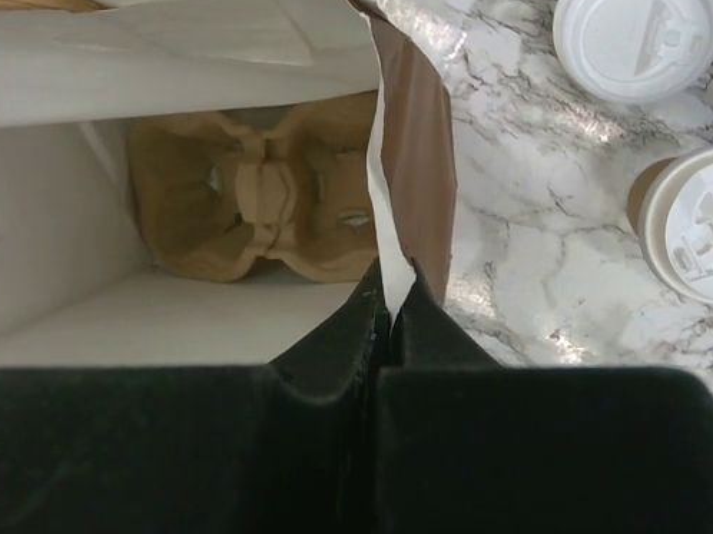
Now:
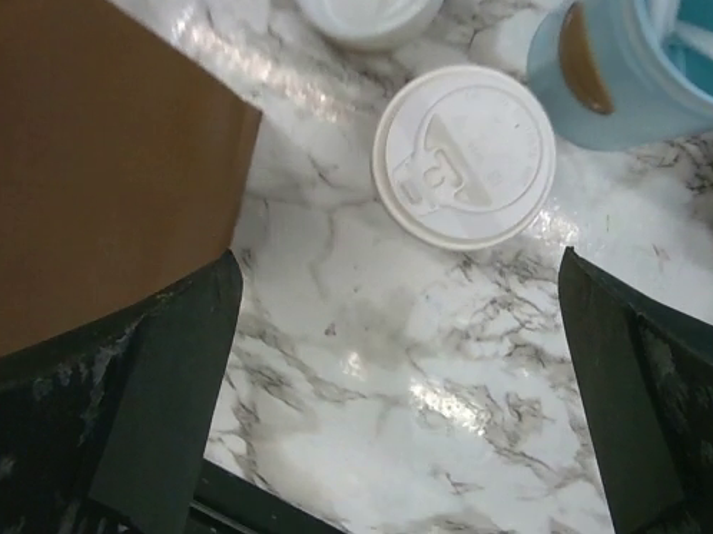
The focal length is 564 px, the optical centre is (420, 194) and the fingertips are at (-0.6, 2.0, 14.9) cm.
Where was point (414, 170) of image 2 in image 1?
[687, 240]
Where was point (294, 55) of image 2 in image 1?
[540, 95]
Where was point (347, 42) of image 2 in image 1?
[599, 94]
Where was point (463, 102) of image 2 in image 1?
out of view
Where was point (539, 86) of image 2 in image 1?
out of view
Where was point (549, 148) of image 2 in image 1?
out of view
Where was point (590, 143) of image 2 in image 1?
out of view
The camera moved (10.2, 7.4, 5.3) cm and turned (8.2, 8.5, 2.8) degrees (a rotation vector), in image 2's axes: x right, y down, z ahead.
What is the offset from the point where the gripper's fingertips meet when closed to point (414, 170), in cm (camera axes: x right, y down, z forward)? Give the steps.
Same point in image 1: (687, 240)
Lens distortion: small
Corrected for the turn = (687, 240) rotated by (-8.2, -8.5, -2.8) degrees = (598, 307)
Parallax in x = 598 − 414 = 184 px
Pixels from centre = 598 − 420 = 178 px
Depth = (focal length × move right − pixels from centre × move ahead) ÷ parallax = (564 × 10.2 − 178 × 5.3) ÷ 184 = (5752.8 − 943.4) ÷ 184 = 4809.4 ÷ 184 = 26.1 cm
Right of the camera = (x − centre x) × depth ÷ focal length = (414 − 420) × 26.1 ÷ 564 = -0.3 cm
Down from the camera = (y − centre y) × depth ÷ focal length = (170 − 194) × 26.1 ÷ 564 = -1.1 cm
From the fingertips = (right, down, depth) − fingertips = (-0.3, -1.1, 26.1) − (-0.6, 2.0, 14.9) = (0.3, -3.1, 11.2) cm
Is that point where the fingertips would close? no
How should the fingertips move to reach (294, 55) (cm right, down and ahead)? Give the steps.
Same point in image 1: (540, 95)
Lens distortion: small
Corrected for the turn = (540, 95) rotated by (-8.2, -8.5, -2.8) degrees = (451, 174)
Parallax in x = 451 − 294 = 157 px
Pixels from centre = 451 − 420 = 31 px
Depth = (focal length × move right − pixels from centre × move ahead) ÷ parallax = (564 × 10.2 − 31 × 5.3) ÷ 157 = (5752.8 − 164.3) ÷ 157 = 5588.5 ÷ 157 = 35.6 cm
Right of the camera = (x − centre x) × depth ÷ focal length = (294 − 420) × 35.6 ÷ 564 = -8.0 cm
Down from the camera = (y − centre y) × depth ÷ focal length = (55 − 194) × 35.6 ÷ 564 = -8.8 cm
From the fingertips = (right, down, depth) − fingertips = (-8.0, -8.8, 35.6) − (-0.6, 2.0, 14.9) = (-7.4, -10.8, 20.7) cm
Is that point where the fingertips would close? no
